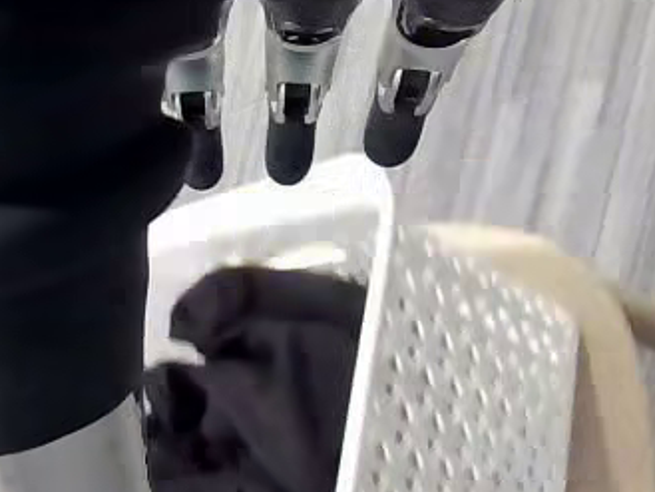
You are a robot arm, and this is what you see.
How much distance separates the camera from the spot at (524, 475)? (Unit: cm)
26 cm, roughly.

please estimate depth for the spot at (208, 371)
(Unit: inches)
Its depth is about 14 in.

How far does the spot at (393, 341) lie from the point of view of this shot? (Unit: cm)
Maybe 21 cm.

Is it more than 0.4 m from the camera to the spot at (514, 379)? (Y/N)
N

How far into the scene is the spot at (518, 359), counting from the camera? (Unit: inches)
Depth: 11 in.

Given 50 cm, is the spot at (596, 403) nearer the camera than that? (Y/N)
Y

